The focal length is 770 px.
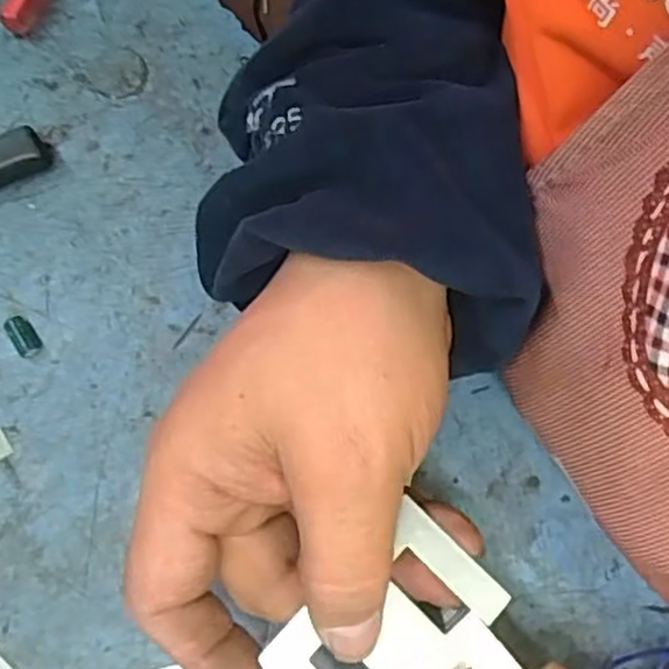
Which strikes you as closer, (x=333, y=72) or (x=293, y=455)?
(x=293, y=455)

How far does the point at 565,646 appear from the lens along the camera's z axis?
0.941 feet

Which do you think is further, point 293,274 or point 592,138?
point 293,274

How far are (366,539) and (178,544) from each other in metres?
0.052

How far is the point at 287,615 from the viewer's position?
0.793 feet

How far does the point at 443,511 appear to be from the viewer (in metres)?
0.253

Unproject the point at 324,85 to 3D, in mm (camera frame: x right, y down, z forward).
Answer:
(-3, -77, 233)

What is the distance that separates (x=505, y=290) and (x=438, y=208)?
3.0 cm

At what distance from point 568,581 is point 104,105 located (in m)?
0.267

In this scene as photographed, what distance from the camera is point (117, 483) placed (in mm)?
297

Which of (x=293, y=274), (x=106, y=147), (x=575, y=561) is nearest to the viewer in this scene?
(x=293, y=274)

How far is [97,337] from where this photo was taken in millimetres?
307

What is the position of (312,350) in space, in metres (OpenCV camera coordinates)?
(-0.006, 0.004, 0.210)

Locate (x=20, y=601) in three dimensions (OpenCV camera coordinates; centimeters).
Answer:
(-11.3, 9.5, 28.8)

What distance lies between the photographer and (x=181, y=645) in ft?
0.740

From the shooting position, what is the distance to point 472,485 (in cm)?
29.8

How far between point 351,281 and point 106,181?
0.155m

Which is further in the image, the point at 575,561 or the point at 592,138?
the point at 575,561

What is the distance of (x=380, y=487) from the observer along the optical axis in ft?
0.682

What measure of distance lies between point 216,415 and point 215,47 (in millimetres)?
193

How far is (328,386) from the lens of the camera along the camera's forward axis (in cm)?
20.7

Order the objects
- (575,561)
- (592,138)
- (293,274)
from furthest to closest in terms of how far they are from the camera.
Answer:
(575,561) > (293,274) > (592,138)

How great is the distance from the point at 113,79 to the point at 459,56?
16.7cm
